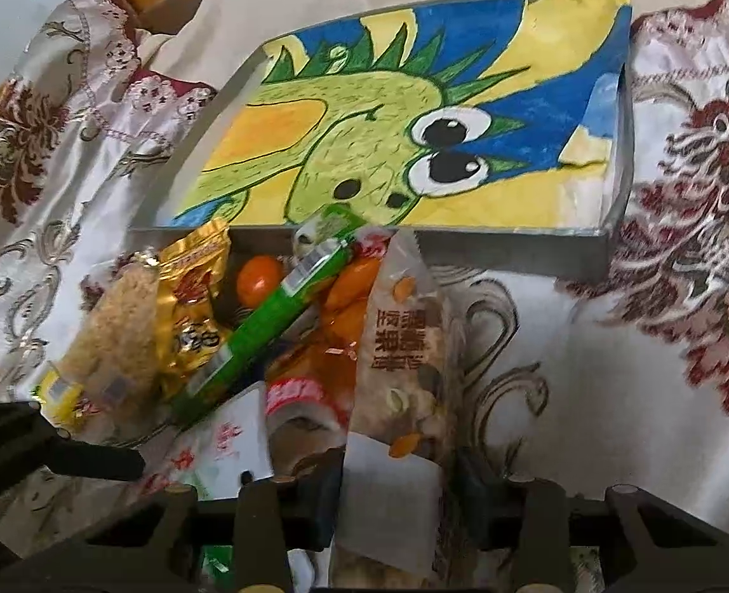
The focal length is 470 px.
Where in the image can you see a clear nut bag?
(402,345)

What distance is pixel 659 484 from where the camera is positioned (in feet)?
0.41

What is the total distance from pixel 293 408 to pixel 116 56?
1.864 feet

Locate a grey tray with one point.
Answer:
(523, 253)

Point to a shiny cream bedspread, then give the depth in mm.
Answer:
(714, 352), 139 mm

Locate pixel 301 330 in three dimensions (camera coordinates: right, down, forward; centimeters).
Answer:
(-3.0, 1.6, 22.7)

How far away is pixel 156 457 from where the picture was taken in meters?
0.24

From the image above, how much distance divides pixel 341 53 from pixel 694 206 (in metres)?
0.33

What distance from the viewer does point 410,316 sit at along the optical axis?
148 millimetres

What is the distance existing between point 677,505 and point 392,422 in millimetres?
99

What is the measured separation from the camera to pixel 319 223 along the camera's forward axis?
22.9cm

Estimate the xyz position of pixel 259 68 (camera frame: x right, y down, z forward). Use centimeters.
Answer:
(-11.2, -23.9, 44.8)

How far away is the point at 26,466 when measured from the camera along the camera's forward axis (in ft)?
0.55

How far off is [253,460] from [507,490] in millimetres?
109

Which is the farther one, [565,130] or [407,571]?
[565,130]

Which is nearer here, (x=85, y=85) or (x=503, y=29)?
(x=503, y=29)

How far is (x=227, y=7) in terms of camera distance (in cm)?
44.5

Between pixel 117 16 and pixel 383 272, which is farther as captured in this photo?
pixel 117 16

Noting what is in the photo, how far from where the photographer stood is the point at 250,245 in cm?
28.6

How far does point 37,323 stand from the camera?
1.057 feet
